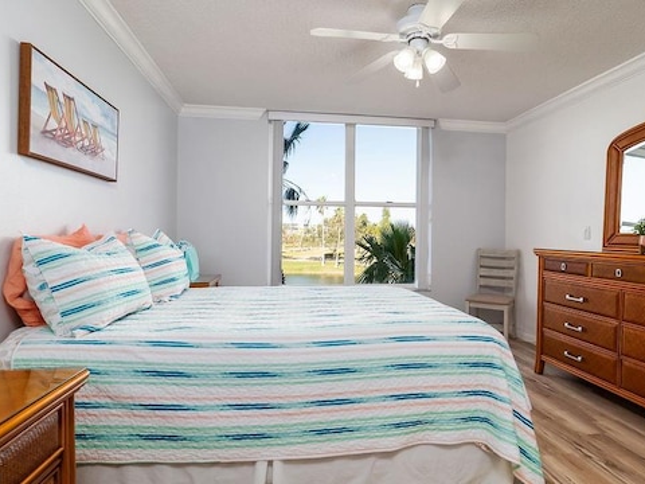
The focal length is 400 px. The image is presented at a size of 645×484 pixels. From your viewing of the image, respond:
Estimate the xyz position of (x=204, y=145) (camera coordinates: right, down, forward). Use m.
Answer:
(-1.22, -1.01, 4.25)

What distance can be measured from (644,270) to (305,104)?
3146 millimetres

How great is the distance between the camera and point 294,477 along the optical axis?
1552mm

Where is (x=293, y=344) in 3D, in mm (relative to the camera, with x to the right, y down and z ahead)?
(-110, 403, 1571)

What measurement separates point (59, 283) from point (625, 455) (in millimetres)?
2740

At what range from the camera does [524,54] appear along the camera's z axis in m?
2.80

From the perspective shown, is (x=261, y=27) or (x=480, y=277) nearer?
(x=261, y=27)

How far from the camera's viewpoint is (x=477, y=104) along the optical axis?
3887mm

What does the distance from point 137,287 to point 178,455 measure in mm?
779

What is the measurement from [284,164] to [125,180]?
6.26 ft

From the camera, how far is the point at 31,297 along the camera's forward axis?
1715 mm

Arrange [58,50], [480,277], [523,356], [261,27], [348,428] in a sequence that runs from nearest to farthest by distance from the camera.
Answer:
[348,428] < [58,50] < [261,27] < [523,356] < [480,277]

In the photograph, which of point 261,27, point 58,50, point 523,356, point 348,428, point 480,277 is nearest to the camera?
point 348,428

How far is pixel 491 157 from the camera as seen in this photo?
4593mm

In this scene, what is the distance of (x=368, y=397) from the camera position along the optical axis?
5.16 feet

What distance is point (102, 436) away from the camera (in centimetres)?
148

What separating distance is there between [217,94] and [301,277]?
6.93ft

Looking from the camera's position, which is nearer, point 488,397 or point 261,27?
point 488,397

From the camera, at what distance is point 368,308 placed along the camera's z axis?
2056 millimetres

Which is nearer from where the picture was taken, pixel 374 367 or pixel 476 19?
pixel 374 367

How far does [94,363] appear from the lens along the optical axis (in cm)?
148

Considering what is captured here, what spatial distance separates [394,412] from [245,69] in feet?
9.09

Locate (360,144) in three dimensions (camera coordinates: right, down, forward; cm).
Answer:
(45, -112, 458)
